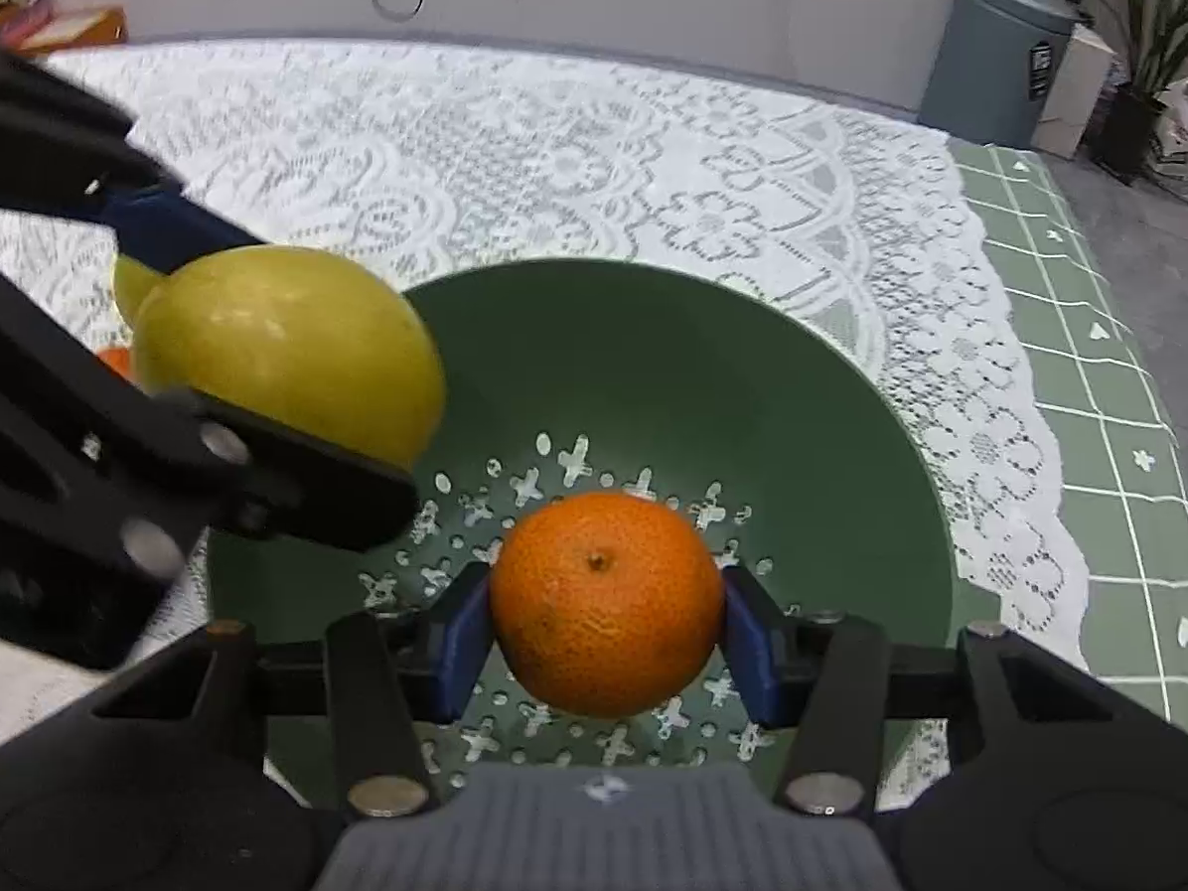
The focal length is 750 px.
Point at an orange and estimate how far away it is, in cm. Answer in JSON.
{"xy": [606, 603], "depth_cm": 11.8}
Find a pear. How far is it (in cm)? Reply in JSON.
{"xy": [288, 353], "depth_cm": 12.1}
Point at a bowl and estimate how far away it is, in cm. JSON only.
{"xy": [720, 353], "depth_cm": 25.1}
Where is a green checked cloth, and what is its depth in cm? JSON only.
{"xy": [1108, 372], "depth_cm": 35.6}
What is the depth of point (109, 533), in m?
0.063
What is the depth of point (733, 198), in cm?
42.7
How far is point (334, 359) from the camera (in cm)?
12.5
